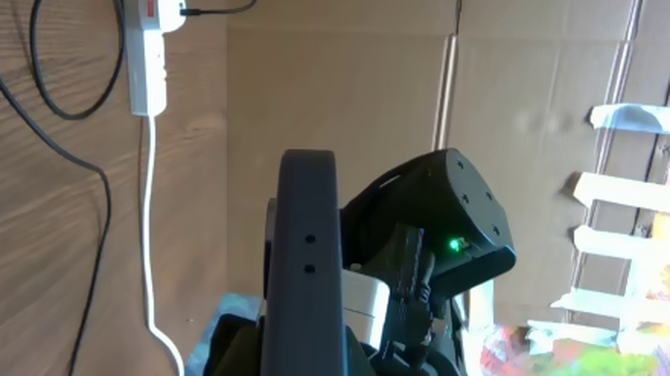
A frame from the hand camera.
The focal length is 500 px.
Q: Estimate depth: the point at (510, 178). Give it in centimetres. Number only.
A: 101.7
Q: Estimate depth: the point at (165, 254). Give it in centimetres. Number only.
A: 73.2
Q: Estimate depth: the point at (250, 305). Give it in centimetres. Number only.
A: 114.9
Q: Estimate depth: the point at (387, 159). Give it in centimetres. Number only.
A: 102.1
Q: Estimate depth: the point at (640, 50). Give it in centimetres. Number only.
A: 93.6
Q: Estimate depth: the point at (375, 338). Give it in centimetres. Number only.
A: 17.4
